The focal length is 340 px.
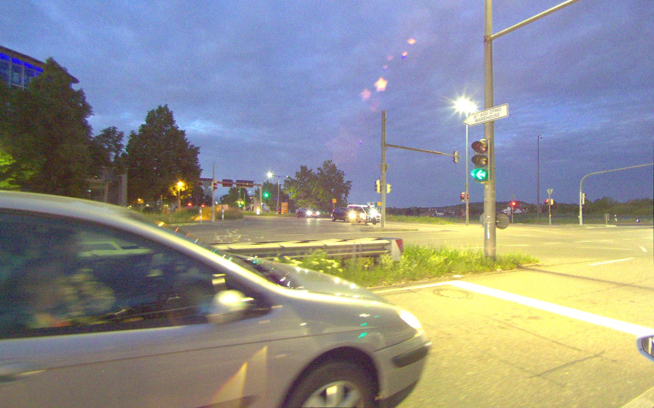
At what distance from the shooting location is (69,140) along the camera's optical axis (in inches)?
993

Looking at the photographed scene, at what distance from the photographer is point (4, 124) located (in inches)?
844

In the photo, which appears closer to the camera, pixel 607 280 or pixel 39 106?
pixel 607 280

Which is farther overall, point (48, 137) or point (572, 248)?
point (48, 137)

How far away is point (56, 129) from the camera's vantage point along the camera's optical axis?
24.7m

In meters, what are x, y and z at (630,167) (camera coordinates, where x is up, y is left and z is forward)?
(3.77, -30.11, 33.55)

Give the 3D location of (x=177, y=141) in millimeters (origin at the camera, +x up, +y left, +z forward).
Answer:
(7404, 18125, 40042)

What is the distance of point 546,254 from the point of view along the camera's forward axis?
11860 mm

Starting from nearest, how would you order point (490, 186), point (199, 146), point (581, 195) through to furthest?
point (490, 186) → point (581, 195) → point (199, 146)

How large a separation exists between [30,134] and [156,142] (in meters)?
12.4

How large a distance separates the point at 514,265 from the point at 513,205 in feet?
146

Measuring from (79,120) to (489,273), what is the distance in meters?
32.2

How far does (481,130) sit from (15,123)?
102 feet

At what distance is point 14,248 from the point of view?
6.11 feet

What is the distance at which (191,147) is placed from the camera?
1738 inches

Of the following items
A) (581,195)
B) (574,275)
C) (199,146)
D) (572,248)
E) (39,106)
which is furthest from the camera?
(199,146)

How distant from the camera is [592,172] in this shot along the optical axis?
3579cm

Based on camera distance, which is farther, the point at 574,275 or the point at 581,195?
the point at 581,195

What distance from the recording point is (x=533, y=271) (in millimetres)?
8380

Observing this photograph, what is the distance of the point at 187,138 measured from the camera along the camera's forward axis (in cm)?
4042

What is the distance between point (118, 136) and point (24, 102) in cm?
664

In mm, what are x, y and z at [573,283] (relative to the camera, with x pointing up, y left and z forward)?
(-1554, -5113, 7035)

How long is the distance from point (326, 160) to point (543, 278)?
64.7m
